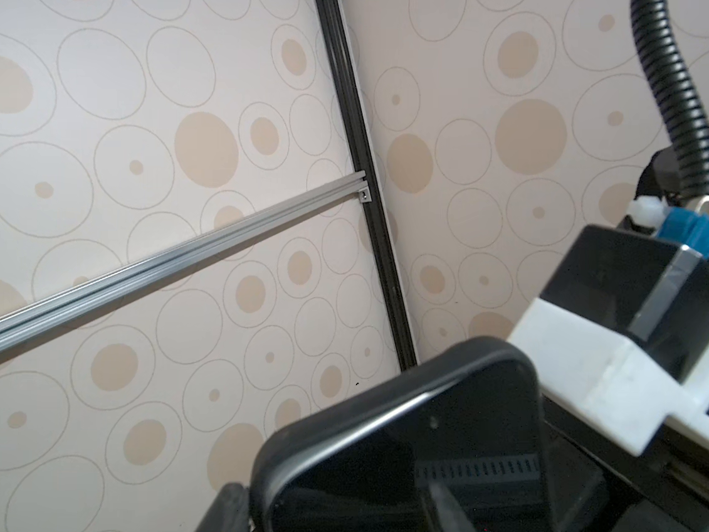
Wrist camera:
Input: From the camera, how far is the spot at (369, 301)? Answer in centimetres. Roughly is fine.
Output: ~90 cm
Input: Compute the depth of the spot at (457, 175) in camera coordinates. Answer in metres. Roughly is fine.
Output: ~0.76 m
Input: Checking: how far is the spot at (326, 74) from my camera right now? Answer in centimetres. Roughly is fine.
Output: ~81 cm
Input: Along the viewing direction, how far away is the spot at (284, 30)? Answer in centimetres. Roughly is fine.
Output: ~74 cm
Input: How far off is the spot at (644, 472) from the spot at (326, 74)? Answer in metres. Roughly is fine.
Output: ~0.80 m
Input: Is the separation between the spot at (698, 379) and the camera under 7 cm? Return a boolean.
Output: False
